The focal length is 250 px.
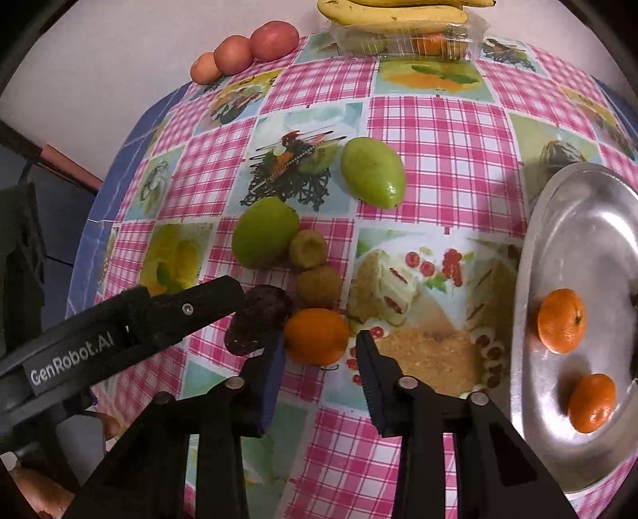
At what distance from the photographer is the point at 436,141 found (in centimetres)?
15.0

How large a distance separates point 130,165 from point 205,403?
54.2cm

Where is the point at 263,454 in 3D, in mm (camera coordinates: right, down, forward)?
(-40, 131, 140)

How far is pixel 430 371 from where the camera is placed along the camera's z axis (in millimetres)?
124

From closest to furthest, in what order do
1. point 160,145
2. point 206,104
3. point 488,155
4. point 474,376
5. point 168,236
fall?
point 474,376
point 488,155
point 168,236
point 206,104
point 160,145

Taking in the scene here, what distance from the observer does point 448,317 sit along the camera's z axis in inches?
5.04

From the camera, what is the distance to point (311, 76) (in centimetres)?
21.9

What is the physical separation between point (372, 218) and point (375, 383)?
110 mm

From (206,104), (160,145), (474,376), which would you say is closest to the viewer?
(474,376)

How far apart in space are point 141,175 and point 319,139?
1.107 ft

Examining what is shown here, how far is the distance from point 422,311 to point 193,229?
0.704 ft

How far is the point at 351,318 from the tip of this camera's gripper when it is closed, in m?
0.03

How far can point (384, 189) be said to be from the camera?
132 mm

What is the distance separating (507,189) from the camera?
12.7 centimetres

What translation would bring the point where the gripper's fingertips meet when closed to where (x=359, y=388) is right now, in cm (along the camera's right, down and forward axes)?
(2.4, 3.2, 0.6)

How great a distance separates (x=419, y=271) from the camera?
140mm

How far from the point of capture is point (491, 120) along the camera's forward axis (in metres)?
0.13

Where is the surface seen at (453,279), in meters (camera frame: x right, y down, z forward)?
(0.082, 0.003, 0.131)

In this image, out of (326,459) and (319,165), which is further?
(319,165)

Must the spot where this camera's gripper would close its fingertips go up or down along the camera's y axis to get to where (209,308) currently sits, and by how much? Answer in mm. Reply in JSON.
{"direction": "up", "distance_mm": 22}

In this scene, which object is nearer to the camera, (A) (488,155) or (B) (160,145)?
(A) (488,155)

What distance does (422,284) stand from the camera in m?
0.14

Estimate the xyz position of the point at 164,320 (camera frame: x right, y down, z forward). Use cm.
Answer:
(-5.8, 1.7, 7.8)

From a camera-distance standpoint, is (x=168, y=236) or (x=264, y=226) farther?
(x=168, y=236)

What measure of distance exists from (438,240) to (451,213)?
0.072 ft

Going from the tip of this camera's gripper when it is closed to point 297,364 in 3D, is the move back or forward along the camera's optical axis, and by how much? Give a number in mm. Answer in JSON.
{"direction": "forward", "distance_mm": 23}

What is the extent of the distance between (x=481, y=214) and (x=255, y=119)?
241 millimetres
